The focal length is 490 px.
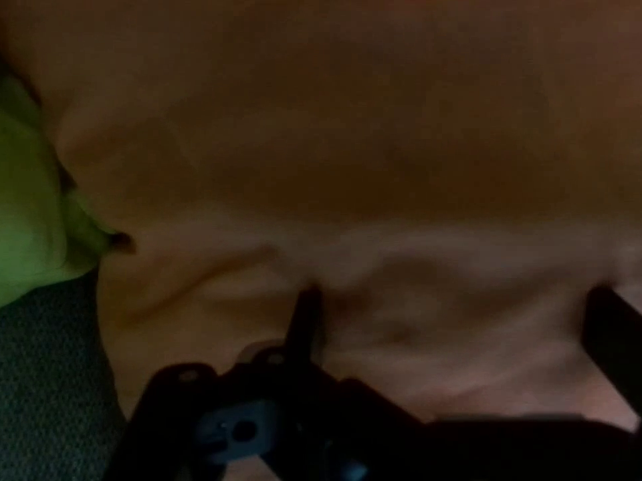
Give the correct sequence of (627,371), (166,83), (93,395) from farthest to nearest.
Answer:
(93,395) → (166,83) → (627,371)

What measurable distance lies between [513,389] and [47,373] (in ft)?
0.689

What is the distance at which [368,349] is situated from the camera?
0.153 m

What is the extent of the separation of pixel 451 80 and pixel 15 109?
0.157m

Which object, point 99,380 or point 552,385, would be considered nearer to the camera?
point 552,385

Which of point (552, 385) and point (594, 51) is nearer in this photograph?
point (594, 51)

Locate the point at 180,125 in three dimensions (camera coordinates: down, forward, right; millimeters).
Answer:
(-35, 153, -42)

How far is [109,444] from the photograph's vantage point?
24.4 centimetres

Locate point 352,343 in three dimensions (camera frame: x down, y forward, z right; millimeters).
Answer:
(32, 154, 10)

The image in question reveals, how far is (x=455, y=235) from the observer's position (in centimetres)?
13.9

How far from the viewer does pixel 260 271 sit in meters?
0.154

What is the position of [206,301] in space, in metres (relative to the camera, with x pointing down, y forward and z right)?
(0.020, 0.165, -0.037)

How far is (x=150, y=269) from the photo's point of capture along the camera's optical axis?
0.174 metres

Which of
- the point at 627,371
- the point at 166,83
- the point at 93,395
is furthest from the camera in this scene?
the point at 93,395

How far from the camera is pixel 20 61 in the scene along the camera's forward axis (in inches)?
7.34

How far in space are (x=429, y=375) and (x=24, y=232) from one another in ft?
0.499

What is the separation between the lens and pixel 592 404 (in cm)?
15.8

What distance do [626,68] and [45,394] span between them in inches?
10.54

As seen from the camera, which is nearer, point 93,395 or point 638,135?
point 638,135

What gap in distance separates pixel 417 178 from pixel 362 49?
38 mm

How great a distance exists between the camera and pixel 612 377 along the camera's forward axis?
137mm

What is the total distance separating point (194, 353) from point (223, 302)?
2.3cm

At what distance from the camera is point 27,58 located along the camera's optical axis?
180 mm
